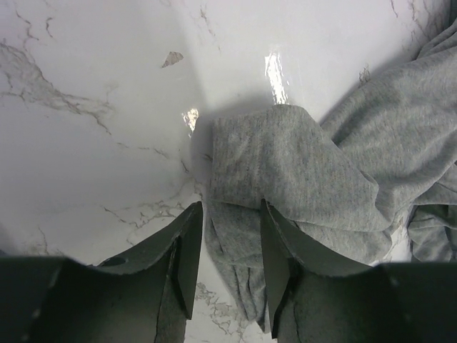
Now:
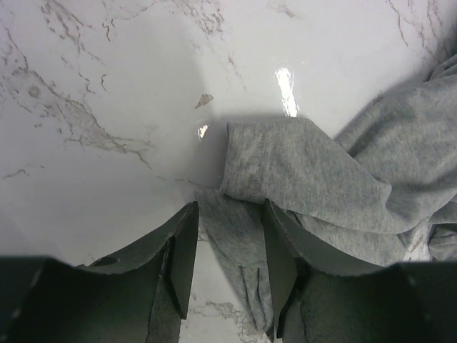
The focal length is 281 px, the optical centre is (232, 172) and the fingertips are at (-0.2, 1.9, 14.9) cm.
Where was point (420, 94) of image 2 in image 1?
[407, 75]
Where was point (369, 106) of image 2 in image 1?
[353, 89]
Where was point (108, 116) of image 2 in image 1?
[56, 68]
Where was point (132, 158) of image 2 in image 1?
[88, 121]
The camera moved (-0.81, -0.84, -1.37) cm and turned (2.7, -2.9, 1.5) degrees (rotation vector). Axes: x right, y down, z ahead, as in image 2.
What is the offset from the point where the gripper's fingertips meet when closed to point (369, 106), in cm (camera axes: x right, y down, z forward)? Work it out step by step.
In image 1: (353, 89)
Lens distortion: small
Without the rotation = (353, 89) rotated by (-2.7, 2.9, -1.5) degrees = (366, 98)
Disparity in y = 98 − 106 = -8 px, too small to triangulate
Depth by eye ≈ 22.1 cm
Right of the camera ≈ 10.9 cm
Down from the camera ≈ -5.3 cm
Offset = (right, down, depth) − fingertips = (10.9, -5.3, 22.1) − (-0.2, 1.9, 14.9) = (11.1, -7.2, 7.2) cm
Would closing now pinch that exact spot? no
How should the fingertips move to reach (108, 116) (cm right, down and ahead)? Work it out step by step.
In image 1: (56, 68)
Lens distortion: small
Without the rotation = (56, 68) rotated by (-2.7, 2.9, -1.5) degrees = (75, 90)
Disparity in x = 75 − 108 = -33 px
Pixels from centre = 75 − 232 = -157 px
Depth = (focal length × move right − pixels from centre × move ahead) / disparity = (281 × (-0.81) − (-157) × (-1.37)) / (-33) = (-227.61 − 215.09) / (-33) = -442.7 / (-33) = 13.4 cm
Right of the camera = (x − centre x) × depth / focal length = (108 − 232) × 13.4 / 281 = -5.9 cm
Down from the camera = (y − centre y) × depth / focal length = (116 − 172) × 13.4 / 281 = -2.7 cm
Offset = (right, down, depth) − fingertips = (-5.9, -2.7, 13.4) − (-0.2, 1.9, 14.9) = (-5.7, -4.6, -1.5) cm
Would closing now pinch that exact spot? no
